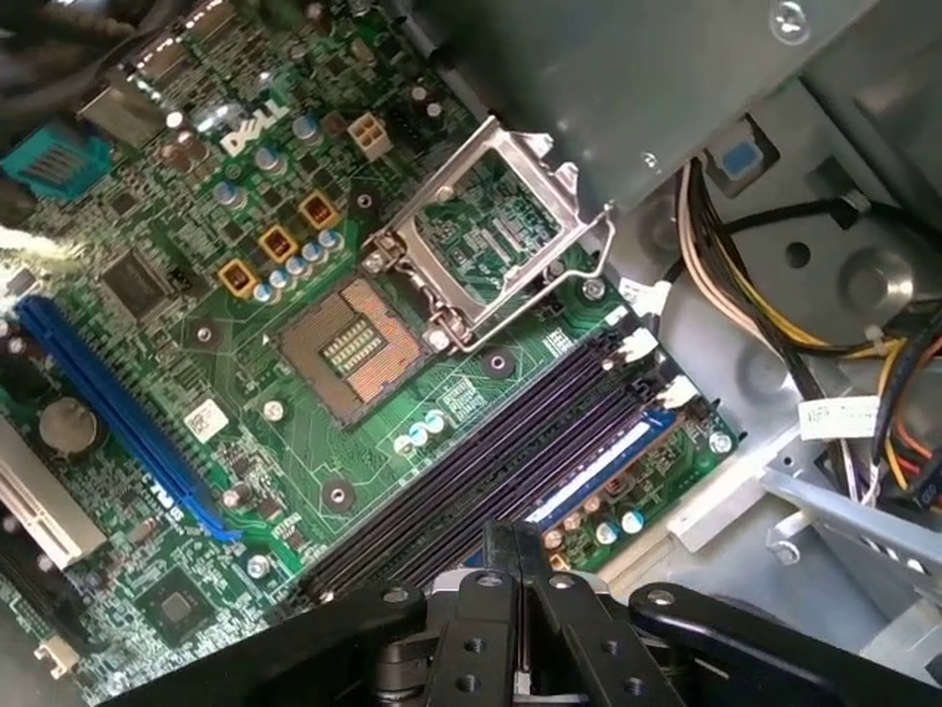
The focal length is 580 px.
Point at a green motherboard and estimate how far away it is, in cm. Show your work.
Position in the image: (162, 265)
Opposite edges: (89, 192), (374, 510)
Size in the image = √((374 - 89)² + (510 - 192)²) = 427 px
Actual size ≈ 15.5 cm
Distance = focal length · actual size / size in the image = 580 · 15.5 / 427 = 21.1 cm
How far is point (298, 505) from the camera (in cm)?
21.1
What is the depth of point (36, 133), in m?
0.174
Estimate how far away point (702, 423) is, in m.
0.211
